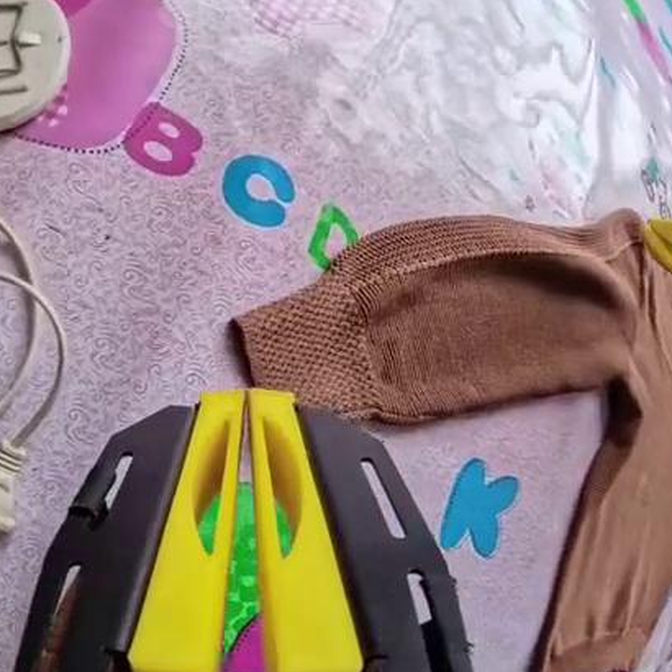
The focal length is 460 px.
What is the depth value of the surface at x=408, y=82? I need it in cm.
33.1 centimeters.

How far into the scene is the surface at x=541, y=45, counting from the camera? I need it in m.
0.450 meters.

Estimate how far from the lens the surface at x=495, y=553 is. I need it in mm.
368 millimeters.

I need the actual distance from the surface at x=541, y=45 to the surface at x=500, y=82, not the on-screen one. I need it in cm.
13.5 centimeters.

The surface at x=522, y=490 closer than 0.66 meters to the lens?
Yes.

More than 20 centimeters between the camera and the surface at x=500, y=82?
Yes.

